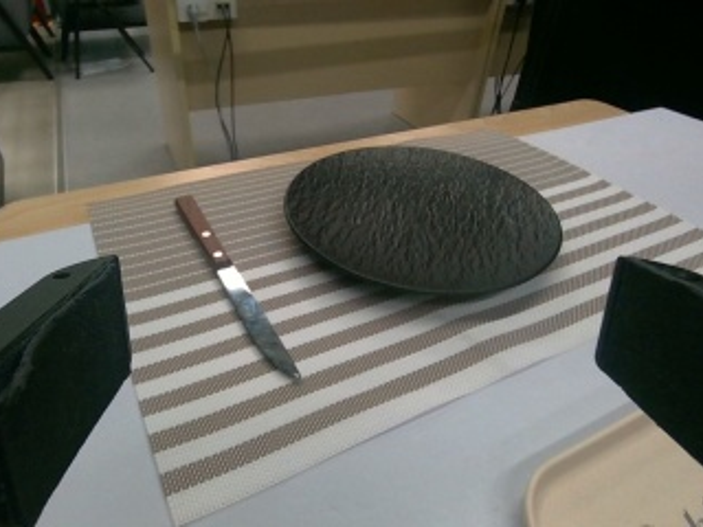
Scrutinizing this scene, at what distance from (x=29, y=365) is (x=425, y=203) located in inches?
14.42

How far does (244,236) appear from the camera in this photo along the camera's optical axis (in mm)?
363

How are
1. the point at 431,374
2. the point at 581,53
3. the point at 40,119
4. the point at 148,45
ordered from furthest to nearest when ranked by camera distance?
the point at 148,45, the point at 40,119, the point at 581,53, the point at 431,374

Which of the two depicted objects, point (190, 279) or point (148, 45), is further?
point (148, 45)

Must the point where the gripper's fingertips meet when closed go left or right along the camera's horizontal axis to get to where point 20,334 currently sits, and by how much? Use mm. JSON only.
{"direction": "left", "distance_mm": 44}

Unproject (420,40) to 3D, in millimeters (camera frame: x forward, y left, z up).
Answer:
(1767, -250, 816)

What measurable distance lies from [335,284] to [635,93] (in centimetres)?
124.1

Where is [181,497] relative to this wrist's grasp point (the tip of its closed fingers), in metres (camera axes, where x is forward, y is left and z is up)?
(0.092, 0.076, -0.101)

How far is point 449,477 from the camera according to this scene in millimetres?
225

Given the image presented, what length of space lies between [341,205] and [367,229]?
0.122 feet

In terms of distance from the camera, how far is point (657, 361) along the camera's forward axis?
84mm

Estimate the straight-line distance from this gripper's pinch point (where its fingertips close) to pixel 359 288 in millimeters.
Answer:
214

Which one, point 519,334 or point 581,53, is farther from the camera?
point 581,53

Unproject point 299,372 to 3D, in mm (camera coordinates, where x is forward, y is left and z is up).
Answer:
(264, 29, -61)

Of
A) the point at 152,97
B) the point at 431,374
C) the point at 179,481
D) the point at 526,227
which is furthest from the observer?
the point at 152,97

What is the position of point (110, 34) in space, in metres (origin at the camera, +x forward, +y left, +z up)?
(3.388, 1.787, 1.707)

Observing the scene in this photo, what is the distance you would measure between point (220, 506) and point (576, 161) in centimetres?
47.8

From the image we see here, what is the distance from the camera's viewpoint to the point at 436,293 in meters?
0.295

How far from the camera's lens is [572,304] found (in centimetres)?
33.1

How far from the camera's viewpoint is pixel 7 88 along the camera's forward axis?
2.453 m

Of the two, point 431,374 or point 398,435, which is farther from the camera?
point 431,374

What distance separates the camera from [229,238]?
36.0 cm

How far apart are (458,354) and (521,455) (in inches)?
2.57

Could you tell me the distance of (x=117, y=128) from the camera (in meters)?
2.120

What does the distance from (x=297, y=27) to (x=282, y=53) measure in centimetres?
9.3

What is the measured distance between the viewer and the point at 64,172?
5.835ft

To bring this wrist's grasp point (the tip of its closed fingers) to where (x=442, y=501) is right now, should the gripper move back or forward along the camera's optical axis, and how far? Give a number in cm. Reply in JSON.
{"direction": "forward", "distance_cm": 10.3}
